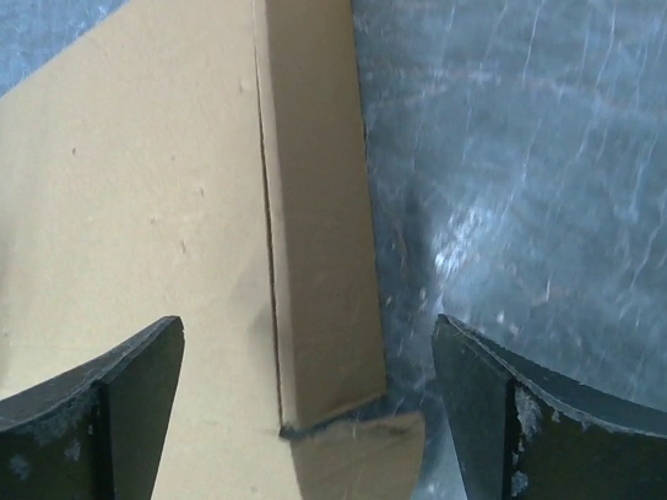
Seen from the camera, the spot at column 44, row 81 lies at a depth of 25.5 cm.
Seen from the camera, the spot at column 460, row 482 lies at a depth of 18.2 cm.
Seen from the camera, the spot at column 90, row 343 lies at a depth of 22.2 cm.
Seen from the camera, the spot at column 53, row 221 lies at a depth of 24.5 cm.
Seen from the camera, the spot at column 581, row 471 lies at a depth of 6.9 cm.
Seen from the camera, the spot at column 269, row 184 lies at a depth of 16.0 cm.
